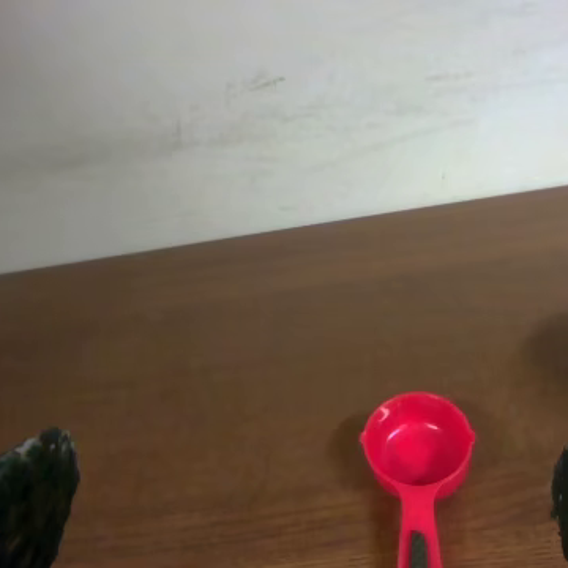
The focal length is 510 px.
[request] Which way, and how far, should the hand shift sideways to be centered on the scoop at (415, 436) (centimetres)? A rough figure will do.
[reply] right 6
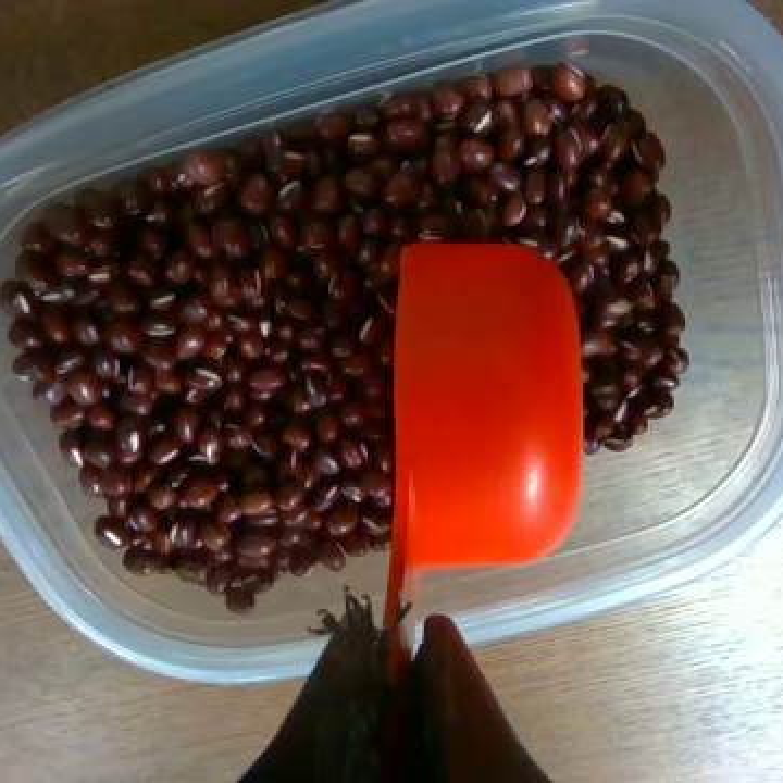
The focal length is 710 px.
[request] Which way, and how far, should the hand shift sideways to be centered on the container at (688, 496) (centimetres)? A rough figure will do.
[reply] right 9
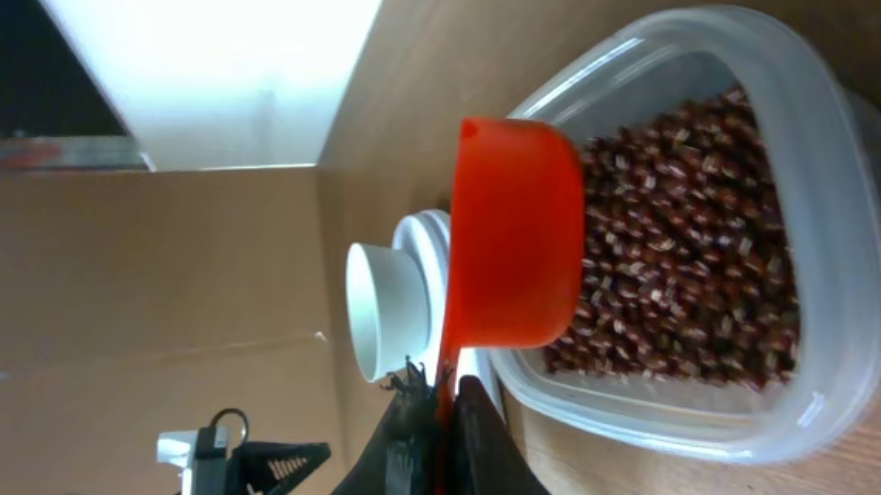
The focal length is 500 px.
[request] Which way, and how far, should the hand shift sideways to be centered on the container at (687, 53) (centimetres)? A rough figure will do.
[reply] right 6
